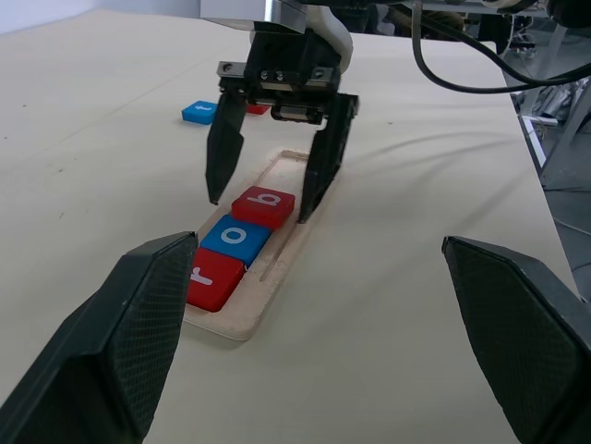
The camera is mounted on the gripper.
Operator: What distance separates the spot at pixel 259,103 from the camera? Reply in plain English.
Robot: Maybe 224 mm.
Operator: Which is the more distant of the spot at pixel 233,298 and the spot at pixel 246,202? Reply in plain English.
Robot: The spot at pixel 246,202 is deeper.
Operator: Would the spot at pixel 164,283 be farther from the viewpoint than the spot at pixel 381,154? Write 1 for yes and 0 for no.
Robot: 0
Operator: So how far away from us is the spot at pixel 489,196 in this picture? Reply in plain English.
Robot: About 254 mm from the camera.
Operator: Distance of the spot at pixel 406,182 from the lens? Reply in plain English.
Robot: 259 mm, roughly.
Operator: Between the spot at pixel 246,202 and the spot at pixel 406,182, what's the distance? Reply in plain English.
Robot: My estimate is 119 mm.
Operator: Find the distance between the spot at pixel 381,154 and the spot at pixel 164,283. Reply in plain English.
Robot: That's roughly 245 mm.
